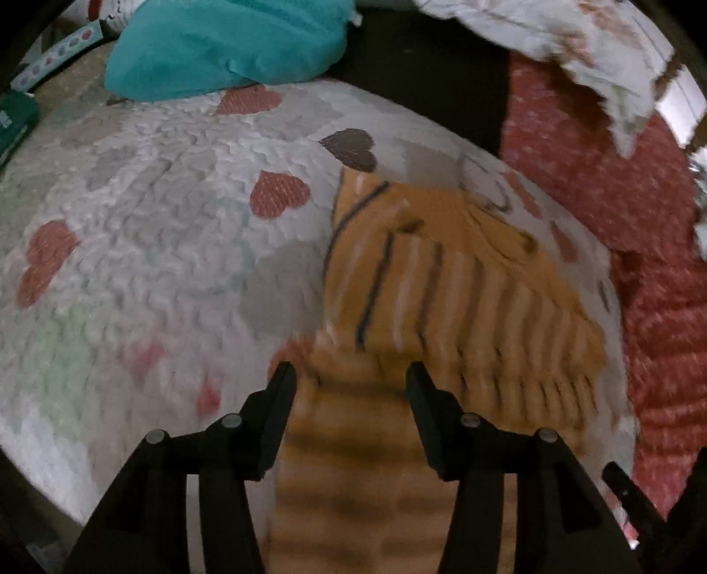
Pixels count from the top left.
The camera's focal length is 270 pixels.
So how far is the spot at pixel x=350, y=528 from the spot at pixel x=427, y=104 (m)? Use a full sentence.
The spot at pixel x=427, y=104 lies at a distance from the spot at pixel x=350, y=528 of about 0.573 metres.
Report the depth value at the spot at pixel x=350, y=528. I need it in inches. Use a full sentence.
The camera sees the spot at pixel x=350, y=528 at a depth of 5.1 inches.
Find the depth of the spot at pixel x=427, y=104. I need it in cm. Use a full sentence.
From the lens, the spot at pixel x=427, y=104 is about 38.2 centimetres away.
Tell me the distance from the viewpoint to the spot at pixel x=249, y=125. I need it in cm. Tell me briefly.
The depth of the spot at pixel x=249, y=125 is 25.7 centimetres.
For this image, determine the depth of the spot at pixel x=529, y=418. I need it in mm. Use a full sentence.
Measured from the camera, the spot at pixel x=529, y=418 is 197 millimetres away.
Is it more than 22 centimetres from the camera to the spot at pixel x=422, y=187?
Yes
